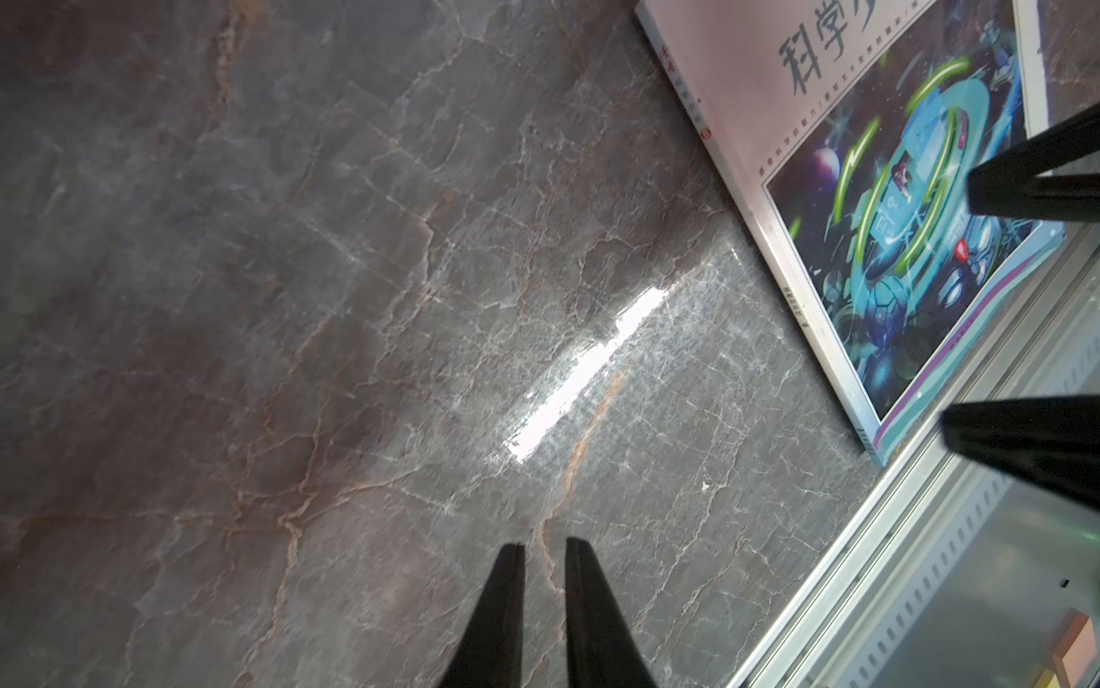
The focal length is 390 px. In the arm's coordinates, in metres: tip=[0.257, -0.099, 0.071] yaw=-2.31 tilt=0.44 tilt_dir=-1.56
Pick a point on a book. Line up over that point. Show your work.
Book: pixel (849, 104)
Spot straight below the gripper: (495, 449)
Error right in the image ≈ 0.172 m
Error up in the image ≈ 0.138 m
Image right, in the arm's axes = (cos(yaw), sin(yaw)) = (cos(-2.31), sin(-2.31)) = (-0.674, -0.739)
Image up, in the arm's axes = (-sin(yaw), cos(yaw)) = (0.739, -0.674)
Move = error right × image right + error up × image up = 0.172 × (-0.674, -0.739) + 0.138 × (0.739, -0.674) = (-0.014, -0.220) m
Goal = tip + move = (0.257, -0.099) + (-0.014, -0.220) = (0.243, -0.319) m
Distance to move = √((-0.014)² + (-0.220)²) = 0.220 m
Already lined up (within 0.02 m)? 0.220 ≥ 0.02, so no
